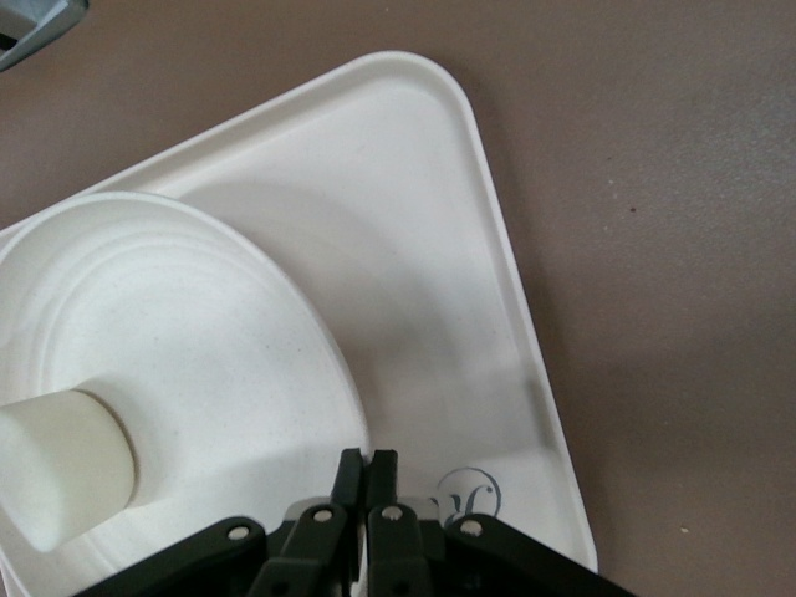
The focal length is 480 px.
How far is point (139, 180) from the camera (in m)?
0.22
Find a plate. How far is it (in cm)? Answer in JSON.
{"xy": [187, 323], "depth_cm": 17.7}
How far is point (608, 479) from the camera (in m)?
0.17
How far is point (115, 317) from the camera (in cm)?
18.2
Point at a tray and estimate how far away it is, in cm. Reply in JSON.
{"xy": [422, 213], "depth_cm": 18.3}
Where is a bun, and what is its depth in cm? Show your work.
Pixel: (62, 467)
Edges: (67, 391), (67, 541)
Size in pixels = 541 - 391 = 150 px
Real size: about 5.4 cm
Distance = focal length * real size / size in pixels = 480 * 5.4 / 150 = 17.3 cm
